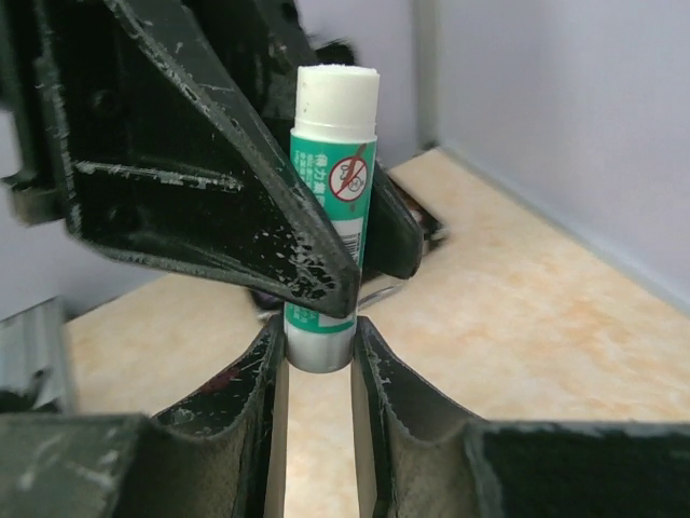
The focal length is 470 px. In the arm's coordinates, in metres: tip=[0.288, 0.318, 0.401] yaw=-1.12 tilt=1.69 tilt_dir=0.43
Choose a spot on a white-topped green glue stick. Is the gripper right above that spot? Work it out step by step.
White-topped green glue stick: pixel (334, 139)
Spot straight below the gripper: (324, 326)
Gap right in the picture ~ 0.013 m
Gap up in the picture ~ -0.008 m, ignoring height (the point only appears above the landing spot because of the viewpoint)
Picture right, in the arm's axes = (cos(yaw), sin(yaw)) = (cos(-1.12), sin(-1.12)) = (0.436, -0.900)
Picture up, in the arm's axes = (-sin(yaw), cos(yaw)) = (0.900, 0.436)
Move = gap right * picture right + gap up * picture up = 0.013 * (0.436, -0.900) + (-0.008) * (0.900, 0.436) = (-0.002, -0.015) m
Goal = tip + move = (0.288, 0.318) + (-0.002, -0.015) = (0.286, 0.303) m
Length of the move = sqrt((-0.002)**2 + (-0.015)**2) = 0.015 m
Lined up (within 0.02 m)? 0.015 < 0.02, so yes
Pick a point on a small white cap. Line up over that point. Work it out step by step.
Small white cap: pixel (337, 86)
Spot straight below the gripper: (324, 326)
Gap right in the picture ~ 0.014 m
Gap up in the picture ~ -0.003 m
Picture right, in the arm's axes = (cos(yaw), sin(yaw)) = (cos(-1.12), sin(-1.12)) = (0.436, -0.900)
Picture up, in the arm's axes = (-sin(yaw), cos(yaw)) = (0.900, 0.436)
Move = gap right * picture right + gap up * picture up = 0.014 * (0.436, -0.900) + (-0.003) * (0.900, 0.436) = (0.003, -0.014) m
Goal = tip + move = (0.288, 0.318) + (0.003, -0.014) = (0.291, 0.304) m
Length of the move = sqrt(0.003**2 + (-0.014)**2) = 0.014 m
Lined up to begin with (within 0.02 m)? 0.014 < 0.02, so yes
